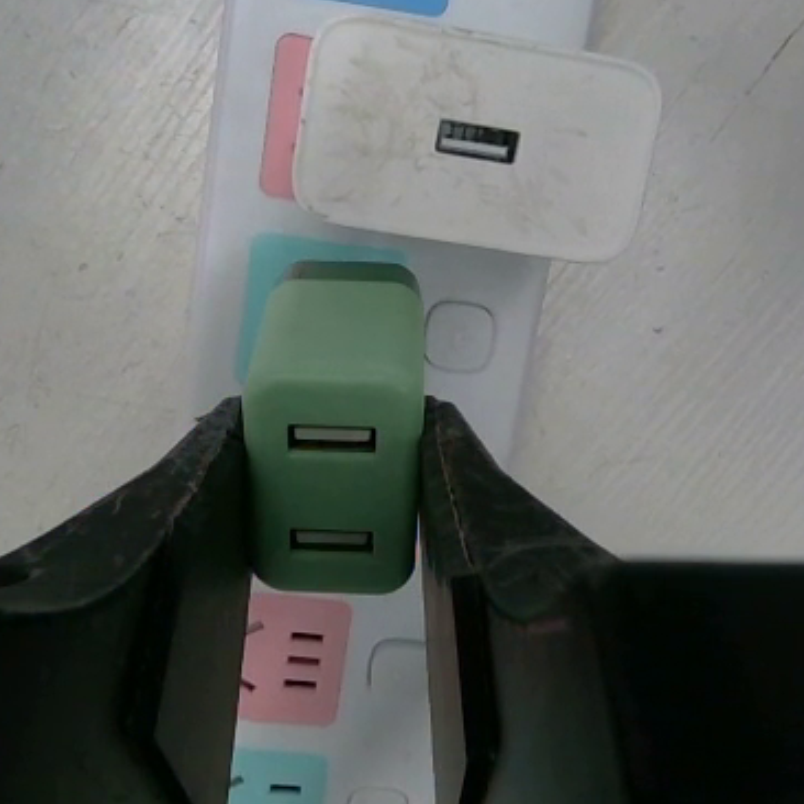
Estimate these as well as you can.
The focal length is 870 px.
[INFO] the green USB plug seen at (332, 398) distance from the white charger seen at (444, 135): 43 millimetres
[INFO] width of the white charger in scene: 31 millimetres
[INFO] distance from camera to the white charger: 130 millimetres
[INFO] the white charger span: 53 millimetres
[INFO] distance camera to the green USB plug: 120 millimetres
